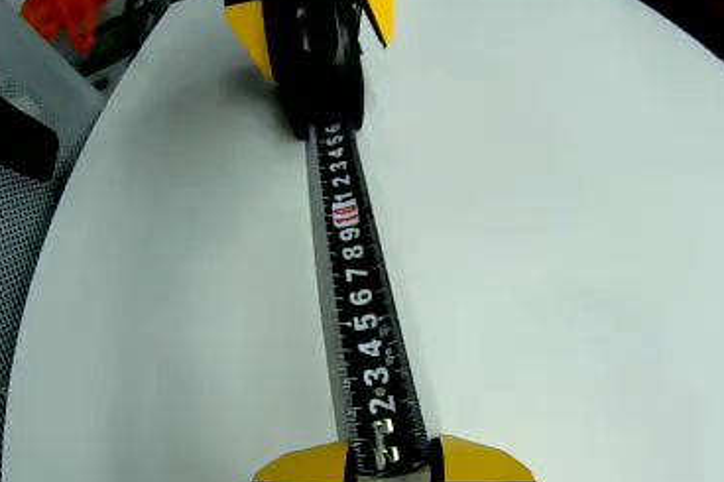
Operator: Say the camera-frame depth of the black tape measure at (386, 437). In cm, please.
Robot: 11.4cm
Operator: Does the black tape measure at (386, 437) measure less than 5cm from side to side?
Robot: yes
